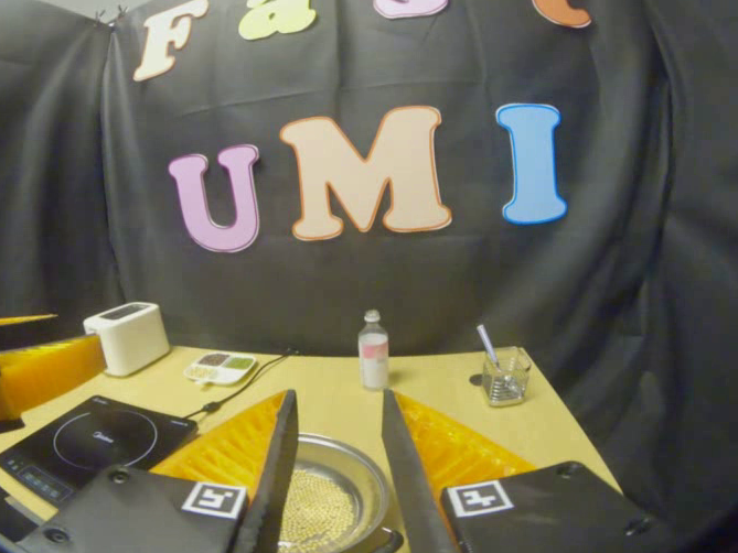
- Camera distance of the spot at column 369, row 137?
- approximately 0.740 m
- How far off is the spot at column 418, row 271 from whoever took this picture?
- approximately 0.826 m
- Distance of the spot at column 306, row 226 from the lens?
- approximately 0.819 m
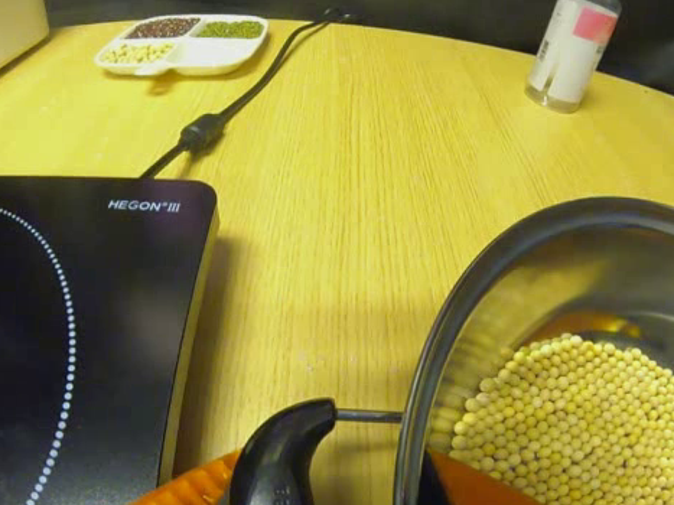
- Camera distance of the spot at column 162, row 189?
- approximately 0.194 m
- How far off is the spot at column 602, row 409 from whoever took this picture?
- approximately 0.179 m
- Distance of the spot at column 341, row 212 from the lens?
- approximately 0.263 m
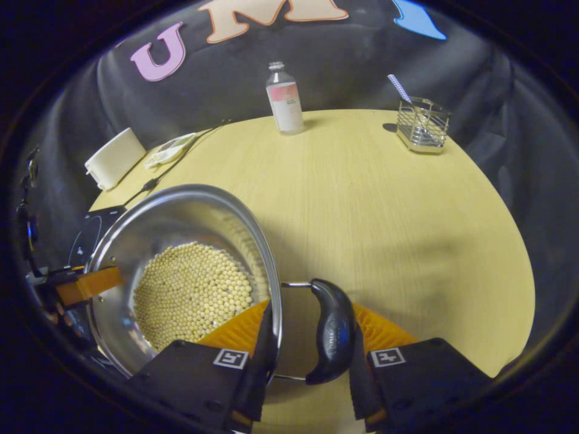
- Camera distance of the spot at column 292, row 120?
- approximately 0.357 m
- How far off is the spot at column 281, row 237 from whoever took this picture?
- approximately 0.222 m
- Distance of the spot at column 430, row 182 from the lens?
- approximately 0.235 m
